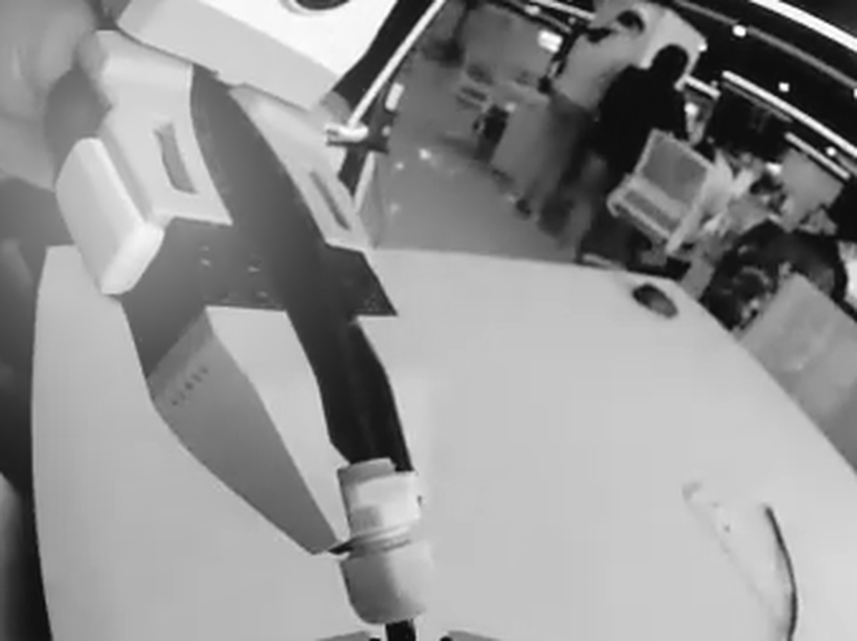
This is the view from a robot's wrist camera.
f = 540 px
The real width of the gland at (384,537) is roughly 1.6 cm.
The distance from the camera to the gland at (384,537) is 10.0 cm.
